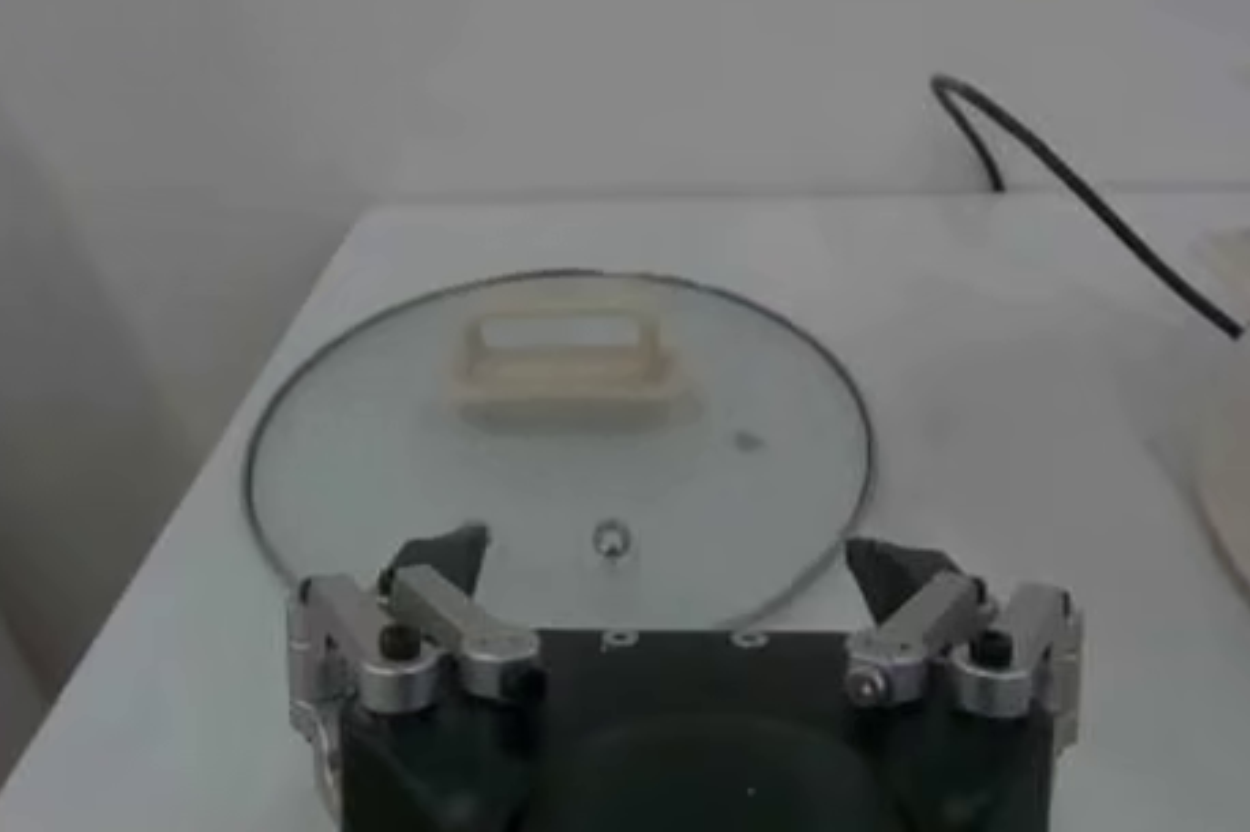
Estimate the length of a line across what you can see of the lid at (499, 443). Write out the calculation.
Real size ≈ 28.0 cm
Opposite edges: (257, 430), (870, 464)
Size in the image = √((870 - 257)² + (464 - 430)²) = 614 px
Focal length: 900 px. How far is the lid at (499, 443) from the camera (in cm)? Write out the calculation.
Distance = focal length · real size / size in the image = 900 · 28.0 / 614 = 41.0 cm
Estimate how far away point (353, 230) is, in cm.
60.7
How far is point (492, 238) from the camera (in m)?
0.588
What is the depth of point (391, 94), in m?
0.607
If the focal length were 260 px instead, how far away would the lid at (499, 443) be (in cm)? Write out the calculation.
Distance = focal length · real size / size in the image = 260 · 28.0 / 614 = 11.9 cm
